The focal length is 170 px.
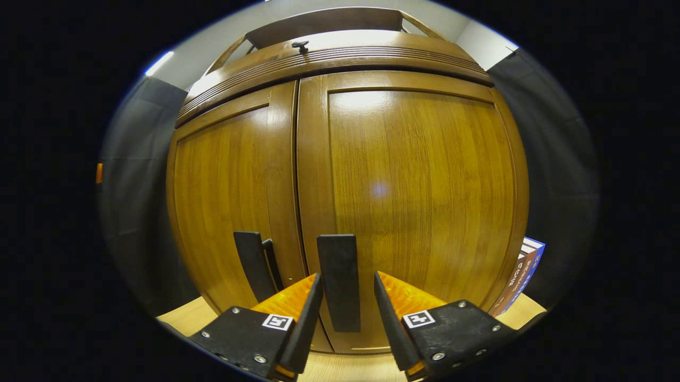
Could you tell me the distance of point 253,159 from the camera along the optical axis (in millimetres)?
171

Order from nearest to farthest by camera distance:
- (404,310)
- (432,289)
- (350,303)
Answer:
(404,310)
(350,303)
(432,289)

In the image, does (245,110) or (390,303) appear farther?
(245,110)

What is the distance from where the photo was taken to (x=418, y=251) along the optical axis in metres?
0.157

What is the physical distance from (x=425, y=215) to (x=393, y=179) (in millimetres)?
52

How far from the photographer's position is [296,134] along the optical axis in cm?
16.5

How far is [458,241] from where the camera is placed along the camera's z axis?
5.94 inches

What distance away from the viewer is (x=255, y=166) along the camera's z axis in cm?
17.2

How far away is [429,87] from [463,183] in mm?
130

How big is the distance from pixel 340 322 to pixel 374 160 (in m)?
0.194

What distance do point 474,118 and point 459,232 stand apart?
0.153 metres

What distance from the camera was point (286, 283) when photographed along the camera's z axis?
0.169 m

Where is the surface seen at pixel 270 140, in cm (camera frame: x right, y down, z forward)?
(-7.9, -6.7, 16.7)

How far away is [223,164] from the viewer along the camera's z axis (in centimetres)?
17.3

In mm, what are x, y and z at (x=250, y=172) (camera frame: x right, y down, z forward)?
(-104, -29, 173)

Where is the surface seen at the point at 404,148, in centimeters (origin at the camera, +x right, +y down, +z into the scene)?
(6.0, -5.1, 15.4)

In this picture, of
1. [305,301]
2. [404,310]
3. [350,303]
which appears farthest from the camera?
[350,303]

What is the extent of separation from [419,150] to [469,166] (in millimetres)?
63

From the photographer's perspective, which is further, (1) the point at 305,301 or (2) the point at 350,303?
(2) the point at 350,303

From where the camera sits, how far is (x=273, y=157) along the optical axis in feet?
0.551

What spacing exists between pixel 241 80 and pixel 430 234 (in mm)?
344

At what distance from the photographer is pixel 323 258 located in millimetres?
133

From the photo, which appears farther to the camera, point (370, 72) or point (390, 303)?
point (370, 72)
